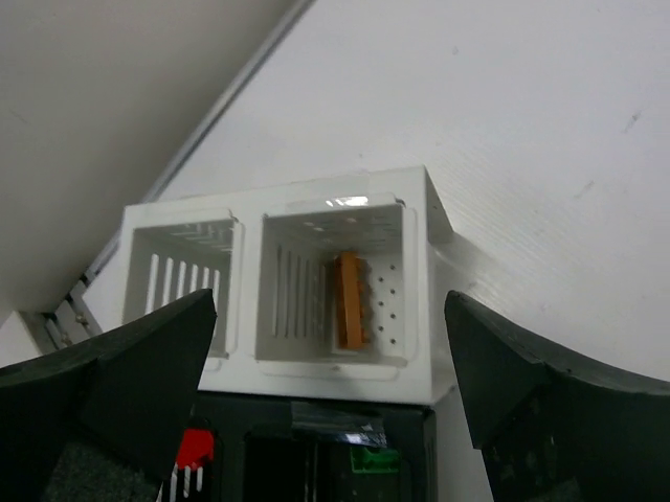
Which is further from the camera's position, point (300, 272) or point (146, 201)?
point (146, 201)

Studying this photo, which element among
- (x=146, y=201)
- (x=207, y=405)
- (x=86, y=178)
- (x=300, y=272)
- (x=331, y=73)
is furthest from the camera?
(x=146, y=201)

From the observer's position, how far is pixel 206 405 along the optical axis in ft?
0.675

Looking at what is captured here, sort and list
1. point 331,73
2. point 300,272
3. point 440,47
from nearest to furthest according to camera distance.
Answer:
point 300,272, point 440,47, point 331,73

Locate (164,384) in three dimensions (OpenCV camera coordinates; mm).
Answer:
(-48, 36, 109)

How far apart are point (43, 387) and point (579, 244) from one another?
0.979ft

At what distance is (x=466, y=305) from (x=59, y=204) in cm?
44.1

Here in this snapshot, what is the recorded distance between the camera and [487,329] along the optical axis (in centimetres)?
10.6

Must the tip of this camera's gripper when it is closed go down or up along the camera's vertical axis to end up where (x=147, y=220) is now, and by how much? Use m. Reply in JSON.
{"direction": "up", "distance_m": 0.036}

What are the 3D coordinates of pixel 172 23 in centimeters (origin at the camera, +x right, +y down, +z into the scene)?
(-16.1, -21.1, 38.1)

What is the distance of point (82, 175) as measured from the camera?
41.1cm

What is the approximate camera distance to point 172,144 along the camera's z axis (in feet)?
1.497

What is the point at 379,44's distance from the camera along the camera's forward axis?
0.365 meters

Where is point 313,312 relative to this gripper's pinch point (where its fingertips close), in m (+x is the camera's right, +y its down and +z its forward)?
(-0.014, 0.023, 0.120)

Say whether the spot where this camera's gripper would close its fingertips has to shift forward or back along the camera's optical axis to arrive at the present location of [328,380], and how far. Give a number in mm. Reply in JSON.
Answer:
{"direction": "forward", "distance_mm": 36}

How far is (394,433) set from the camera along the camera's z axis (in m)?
0.171

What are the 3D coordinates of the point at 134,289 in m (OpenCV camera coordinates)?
(-0.126, 0.025, 0.245)

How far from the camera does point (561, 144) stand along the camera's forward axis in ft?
0.965

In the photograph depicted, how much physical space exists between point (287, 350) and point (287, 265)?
0.159 ft

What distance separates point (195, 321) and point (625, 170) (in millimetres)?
290

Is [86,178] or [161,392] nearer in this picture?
[161,392]

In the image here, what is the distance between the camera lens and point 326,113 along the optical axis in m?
0.370

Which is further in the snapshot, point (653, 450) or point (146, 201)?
point (146, 201)

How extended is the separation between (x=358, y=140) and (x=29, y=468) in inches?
12.63

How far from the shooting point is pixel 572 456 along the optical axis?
6.7 cm

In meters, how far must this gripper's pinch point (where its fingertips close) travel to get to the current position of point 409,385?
0.056

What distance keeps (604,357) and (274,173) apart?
29.2cm
